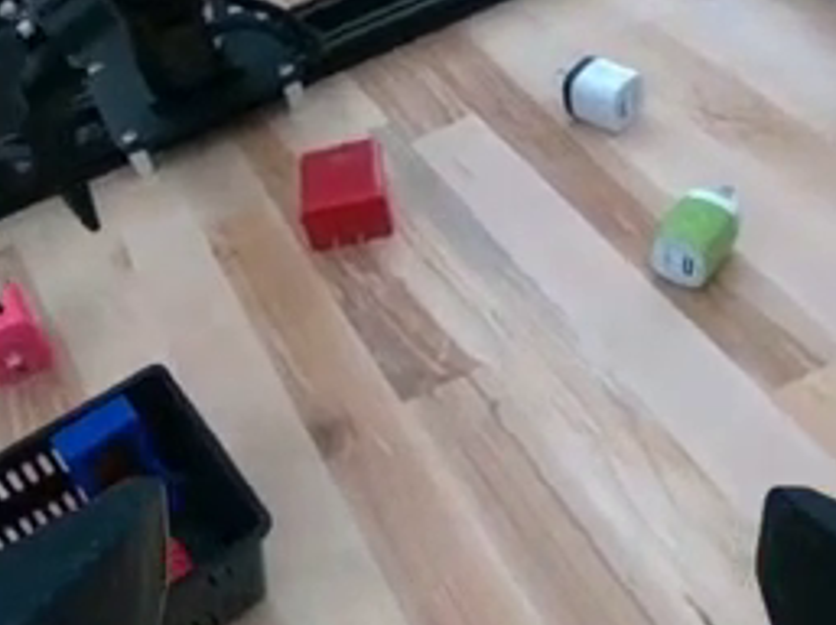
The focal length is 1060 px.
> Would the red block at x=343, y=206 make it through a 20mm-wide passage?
No.
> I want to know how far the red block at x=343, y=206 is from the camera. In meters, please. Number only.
0.554
